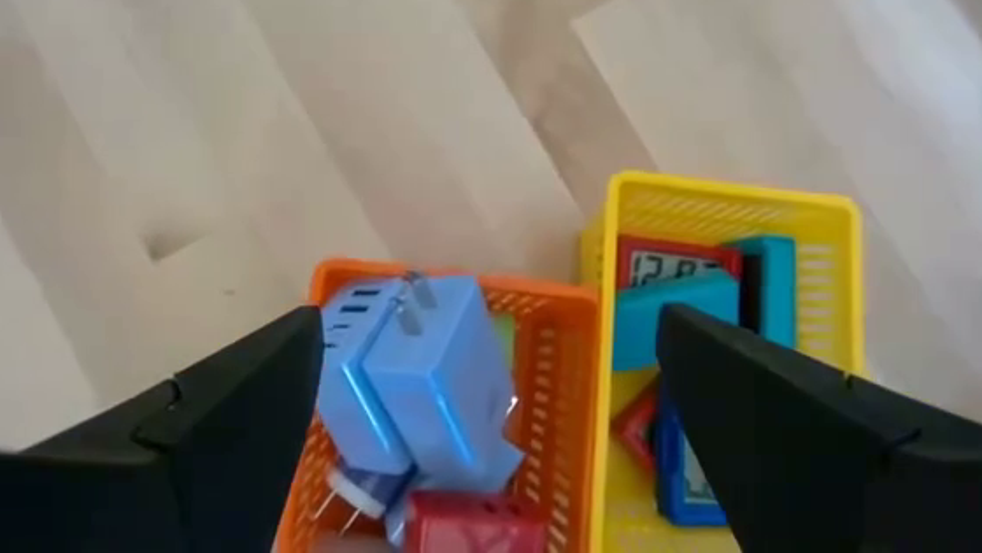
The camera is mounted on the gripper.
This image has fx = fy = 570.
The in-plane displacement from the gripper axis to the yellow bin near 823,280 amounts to 155 mm to the right and 49 mm down.
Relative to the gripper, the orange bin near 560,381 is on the right.
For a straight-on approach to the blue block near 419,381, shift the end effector 18 mm to the left and 48 mm down.
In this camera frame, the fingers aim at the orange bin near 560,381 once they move down.
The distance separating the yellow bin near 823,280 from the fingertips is 208 mm.
